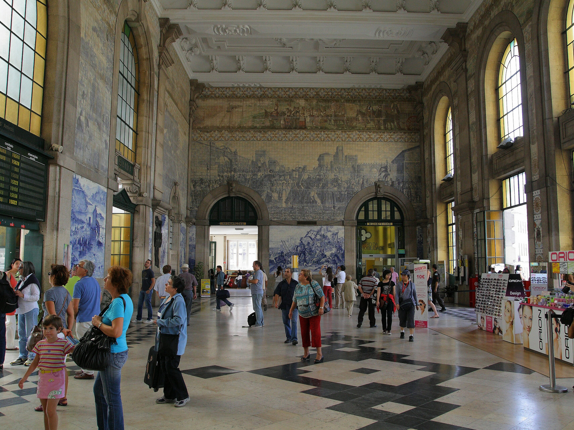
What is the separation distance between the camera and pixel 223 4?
1776 cm

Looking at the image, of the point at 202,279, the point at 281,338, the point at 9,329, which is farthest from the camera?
the point at 202,279

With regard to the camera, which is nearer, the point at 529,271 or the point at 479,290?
the point at 479,290

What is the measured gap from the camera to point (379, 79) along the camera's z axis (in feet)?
76.5

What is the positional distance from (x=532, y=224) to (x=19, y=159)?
1329 cm

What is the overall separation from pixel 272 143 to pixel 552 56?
13.8 metres

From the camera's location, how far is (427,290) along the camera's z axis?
10993 mm

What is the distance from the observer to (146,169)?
623 inches

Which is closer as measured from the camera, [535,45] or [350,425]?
[350,425]

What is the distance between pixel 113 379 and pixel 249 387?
7.40 ft

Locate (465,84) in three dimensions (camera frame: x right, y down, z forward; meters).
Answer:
(7.41, -5.42, 18.14)

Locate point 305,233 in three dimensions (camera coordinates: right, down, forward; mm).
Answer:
(949, 963, 22860)

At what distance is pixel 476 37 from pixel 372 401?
54.8 ft

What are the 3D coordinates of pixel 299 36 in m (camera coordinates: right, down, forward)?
(0.57, -7.73, 19.07)

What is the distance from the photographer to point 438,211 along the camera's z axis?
21.8 m

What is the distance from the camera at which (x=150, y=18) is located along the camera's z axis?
1637 cm

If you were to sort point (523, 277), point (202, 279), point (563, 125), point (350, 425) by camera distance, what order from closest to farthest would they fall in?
point (350, 425), point (563, 125), point (523, 277), point (202, 279)

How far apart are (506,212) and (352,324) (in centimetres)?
821

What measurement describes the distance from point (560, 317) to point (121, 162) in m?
12.2

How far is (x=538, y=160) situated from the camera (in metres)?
12.9

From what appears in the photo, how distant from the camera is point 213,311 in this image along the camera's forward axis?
588 inches

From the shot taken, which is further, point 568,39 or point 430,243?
point 430,243

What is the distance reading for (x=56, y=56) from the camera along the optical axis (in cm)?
967
